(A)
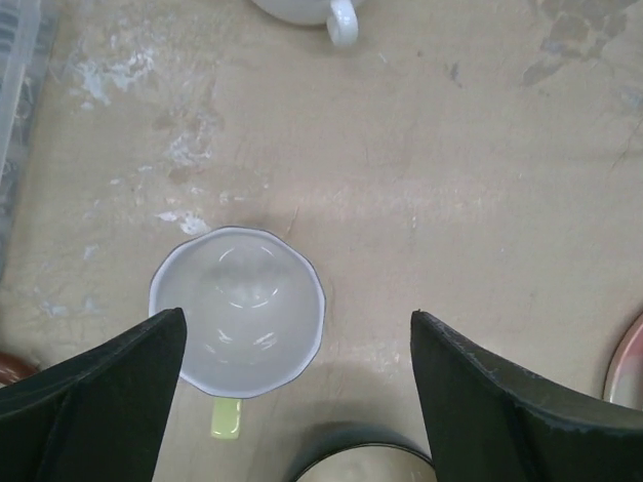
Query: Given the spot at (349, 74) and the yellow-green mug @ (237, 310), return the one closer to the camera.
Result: The yellow-green mug @ (237, 310) is nearer the lens.
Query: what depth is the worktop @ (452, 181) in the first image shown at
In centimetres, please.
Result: Depth: 32.9 centimetres.
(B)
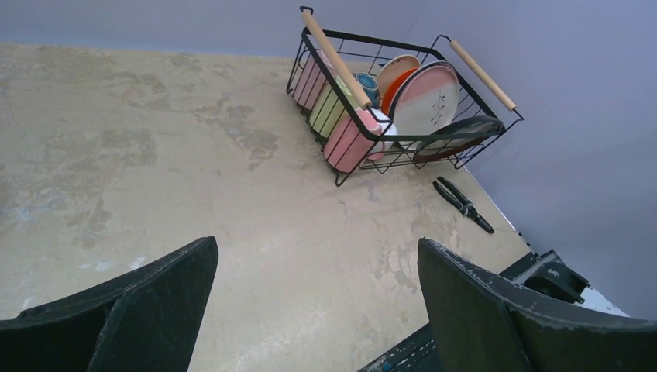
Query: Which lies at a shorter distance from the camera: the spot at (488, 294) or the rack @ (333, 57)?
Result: The spot at (488, 294), I think.
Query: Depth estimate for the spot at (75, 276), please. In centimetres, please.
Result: 39.4 centimetres, roughly.
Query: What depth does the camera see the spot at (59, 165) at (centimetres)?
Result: Roughly 46.3 centimetres.
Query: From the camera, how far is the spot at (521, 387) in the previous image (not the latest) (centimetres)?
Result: It's 8.2 centimetres away.
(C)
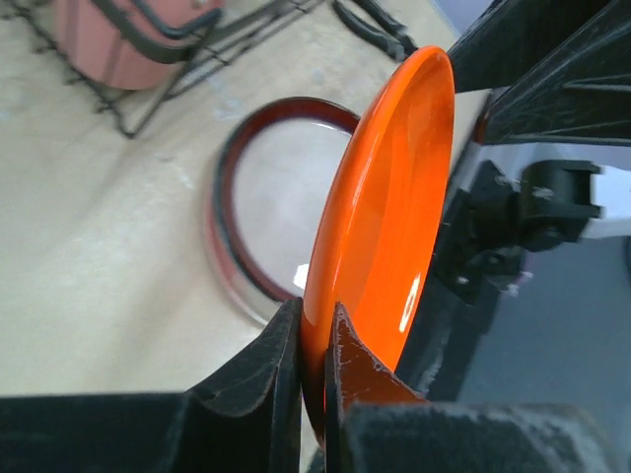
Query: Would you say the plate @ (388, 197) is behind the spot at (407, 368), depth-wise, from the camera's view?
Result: no
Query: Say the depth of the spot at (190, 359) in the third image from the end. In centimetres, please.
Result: 21.0 centimetres, roughly.
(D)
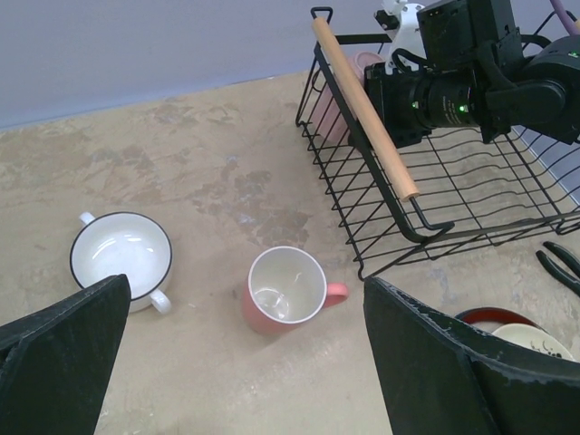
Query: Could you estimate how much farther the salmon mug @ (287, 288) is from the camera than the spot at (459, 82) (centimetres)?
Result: 8.9 centimetres farther.
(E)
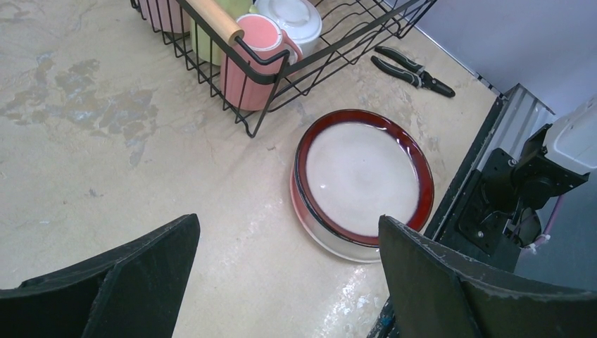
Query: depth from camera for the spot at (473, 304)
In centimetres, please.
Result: Roughly 6.6 centimetres.
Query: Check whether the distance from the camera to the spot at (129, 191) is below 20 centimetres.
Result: no
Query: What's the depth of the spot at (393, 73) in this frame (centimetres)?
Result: Depth: 55.6 centimetres.
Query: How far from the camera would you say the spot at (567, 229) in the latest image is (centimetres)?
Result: 52.7 centimetres.
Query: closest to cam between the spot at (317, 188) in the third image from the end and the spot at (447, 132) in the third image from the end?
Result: Looks like the spot at (447, 132) in the third image from the end.
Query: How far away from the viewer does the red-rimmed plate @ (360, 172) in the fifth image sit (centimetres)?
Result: 43.0 centimetres or so.
